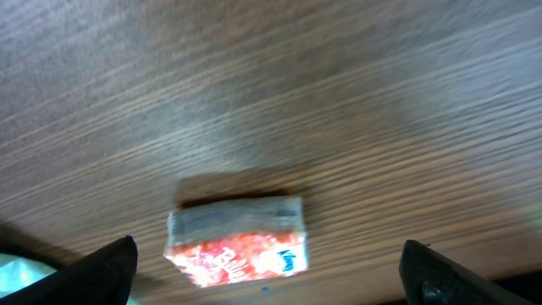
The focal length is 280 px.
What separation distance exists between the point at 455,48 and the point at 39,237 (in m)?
0.242

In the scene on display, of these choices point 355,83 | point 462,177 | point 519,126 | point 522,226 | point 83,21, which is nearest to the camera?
point 83,21

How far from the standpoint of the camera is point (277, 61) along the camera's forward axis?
106 millimetres

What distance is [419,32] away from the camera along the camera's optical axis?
102 mm

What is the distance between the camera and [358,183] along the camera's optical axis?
155 mm

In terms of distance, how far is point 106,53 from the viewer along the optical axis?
100 mm

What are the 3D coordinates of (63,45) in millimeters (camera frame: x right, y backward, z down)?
(-73, -97, -38)

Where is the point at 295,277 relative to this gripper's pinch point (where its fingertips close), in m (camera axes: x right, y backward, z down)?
(0.022, -0.129, 0.068)

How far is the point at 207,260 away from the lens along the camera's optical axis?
0.453 ft

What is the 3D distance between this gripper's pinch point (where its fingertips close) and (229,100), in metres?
0.062

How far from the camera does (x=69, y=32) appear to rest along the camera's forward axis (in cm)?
9.4

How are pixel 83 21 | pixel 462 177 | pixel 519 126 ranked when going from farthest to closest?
pixel 462 177
pixel 519 126
pixel 83 21

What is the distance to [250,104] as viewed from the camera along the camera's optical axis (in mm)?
118

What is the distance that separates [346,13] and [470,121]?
0.085 metres

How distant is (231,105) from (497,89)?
0.118m

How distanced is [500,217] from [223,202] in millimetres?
190

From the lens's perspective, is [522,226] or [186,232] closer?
[186,232]

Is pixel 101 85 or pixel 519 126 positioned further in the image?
pixel 519 126

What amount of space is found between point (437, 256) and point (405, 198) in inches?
3.84

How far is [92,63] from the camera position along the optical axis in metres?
0.102

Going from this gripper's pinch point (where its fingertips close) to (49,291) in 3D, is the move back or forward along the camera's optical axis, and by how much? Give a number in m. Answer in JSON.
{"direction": "back", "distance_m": 0.035}

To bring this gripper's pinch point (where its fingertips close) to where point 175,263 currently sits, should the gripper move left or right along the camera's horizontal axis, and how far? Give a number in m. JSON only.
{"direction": "left", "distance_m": 0.047}

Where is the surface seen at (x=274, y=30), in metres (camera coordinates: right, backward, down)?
(0.002, -0.099, -0.043)

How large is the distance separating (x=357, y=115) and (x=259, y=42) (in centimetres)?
5.5

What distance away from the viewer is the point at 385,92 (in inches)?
4.66

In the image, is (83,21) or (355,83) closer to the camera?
(83,21)

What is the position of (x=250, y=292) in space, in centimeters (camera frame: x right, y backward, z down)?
(-1.6, -23.8, 12.3)
